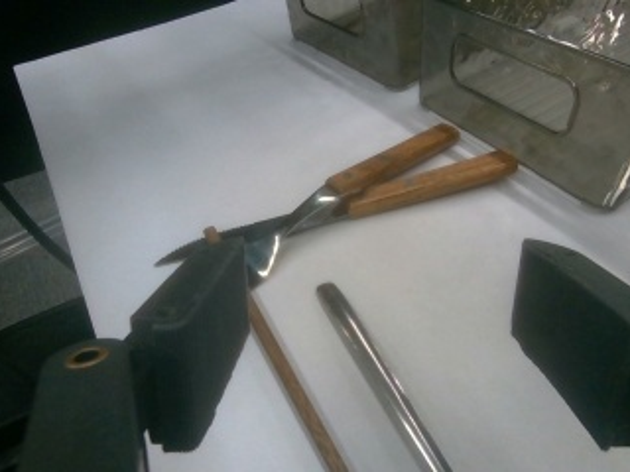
Tell me the distance from the camera to pixel (166, 154).
Answer: Approximately 0.303 metres
Which sits further from the lens, pixel (585, 408) or pixel (186, 231)?
Answer: Pixel (186, 231)
Between pixel (436, 130) and pixel (12, 360), which is further from where the shot was taken?
Answer: Pixel (12, 360)
Q: distance between pixel (12, 360) and pixel (166, 154)?
Answer: Approximately 0.208 metres
